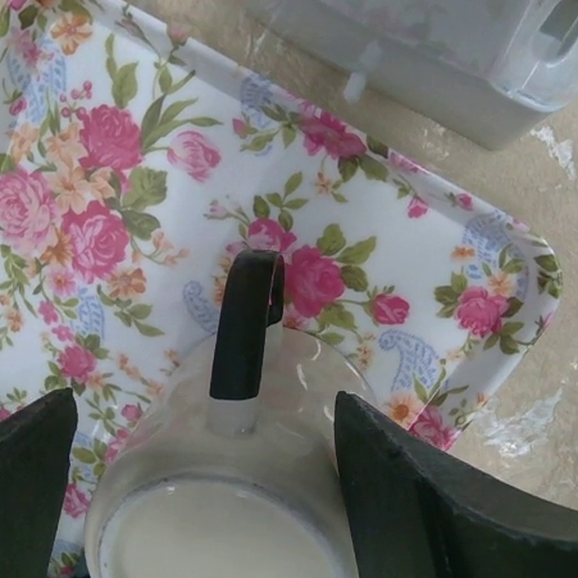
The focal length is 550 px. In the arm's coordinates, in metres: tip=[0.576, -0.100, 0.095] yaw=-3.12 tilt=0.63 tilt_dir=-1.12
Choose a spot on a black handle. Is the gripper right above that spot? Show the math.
Black handle: at (246, 321)
Going straight down, the gripper lands at: (204, 402)
Gap right in the picture ~ 0.015 m
Gap up in the picture ~ 0.028 m
Picture right, in the arm's axes = (cos(yaw), sin(yaw)) = (cos(-3.12), sin(-3.12)) = (-1.000, -0.022)
Picture up, in the arm's axes = (-sin(yaw), cos(yaw)) = (0.022, -1.000)
Move = gap right * picture right + gap up * picture up = 0.015 * (-1.000, -0.022) + 0.028 * (0.022, -1.000) = (-0.014, -0.028) m
New position = tip + move = (0.576, -0.100) + (-0.014, -0.028) = (0.562, -0.128) m
Distance to move = sqrt((-0.014)**2 + (-0.028)**2) = 0.031 m
Lined up (within 0.02 m)? 0.031 >= 0.02, so no
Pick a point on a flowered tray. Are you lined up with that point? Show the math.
Flowered tray: at (66, 192)
Going straight down, the gripper lands at: (204, 402)
Gap right in the picture ~ -0.082 m
Gap up in the picture ~ 0.050 m
Picture right, in the arm's axes = (cos(yaw), sin(yaw)) = (cos(-3.12), sin(-3.12)) = (-1.000, -0.022)
Picture up, in the arm's axes = (-sin(yaw), cos(yaw)) = (0.022, -1.000)
Move = gap right * picture right + gap up * picture up = -0.082 * (-1.000, -0.022) + 0.050 * (0.022, -1.000) = (0.083, -0.048) m
New position = tip + move = (0.576, -0.100) + (0.083, -0.048) = (0.659, -0.148) m
Distance to move = sqrt(0.083**2 + (-0.048)**2) = 0.096 m
Lined up (within 0.02 m)? 0.096 >= 0.02, so no
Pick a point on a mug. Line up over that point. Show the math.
Mug: at (222, 538)
Going straight down, the gripper lands at: (204, 402)
Gap right in the picture ~ 0.015 m
Gap up in the picture ~ -0.017 m
Picture right, in the arm's axes = (cos(yaw), sin(yaw)) = (cos(-3.12), sin(-3.12)) = (-1.000, -0.022)
Picture up, in the arm's axes = (-sin(yaw), cos(yaw)) = (0.022, -1.000)
Move = gap right * picture right + gap up * picture up = 0.015 * (-1.000, -0.022) + (-0.017) * (0.022, -1.000) = (-0.015, 0.017) m
New position = tip + move = (0.576, -0.100) + (-0.015, 0.017) = (0.561, -0.083) m
Distance to move = sqrt((-0.015)**2 + 0.017**2) = 0.023 m
Lined up already (within 0.02 m)? 0.023 >= 0.02, so no
